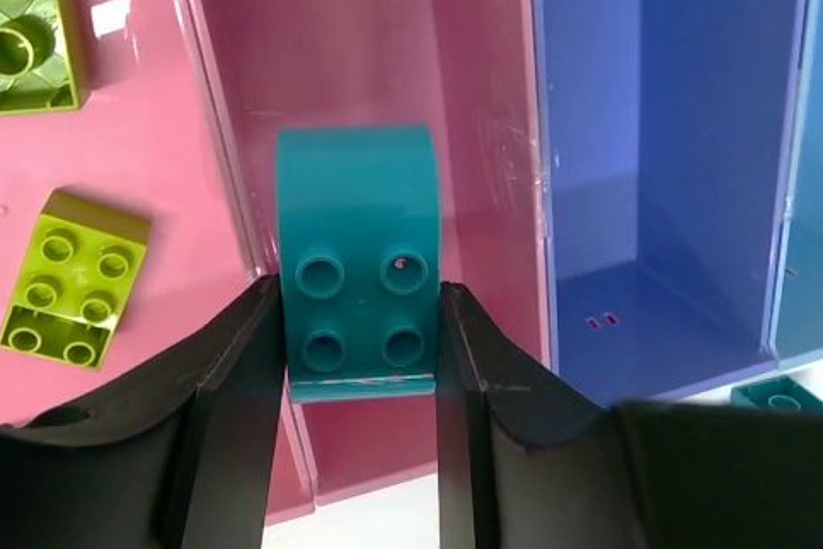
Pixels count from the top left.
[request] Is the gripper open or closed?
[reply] Closed around a brick
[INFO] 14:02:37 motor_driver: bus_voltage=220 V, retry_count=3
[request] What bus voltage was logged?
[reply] The logged bus voltage was 220 V.
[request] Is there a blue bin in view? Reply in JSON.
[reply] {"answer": "yes"}
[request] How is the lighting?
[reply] The scene is brightly lit, with some glare on the shiny plastic.
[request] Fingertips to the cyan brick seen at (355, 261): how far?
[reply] 2.1 centimetres
